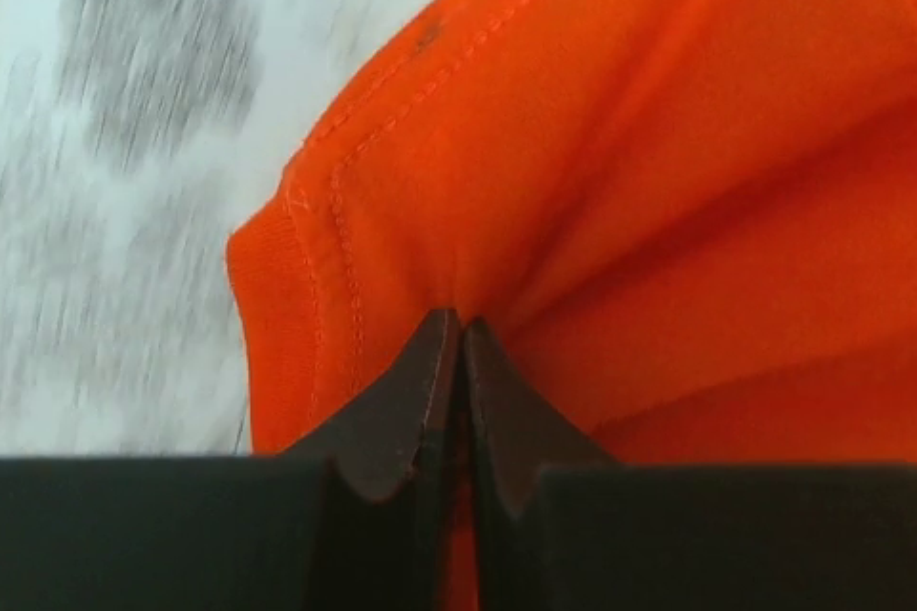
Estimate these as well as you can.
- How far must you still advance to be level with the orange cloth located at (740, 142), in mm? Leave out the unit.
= 14
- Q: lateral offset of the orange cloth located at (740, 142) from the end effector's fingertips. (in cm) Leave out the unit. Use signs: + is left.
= -4.9
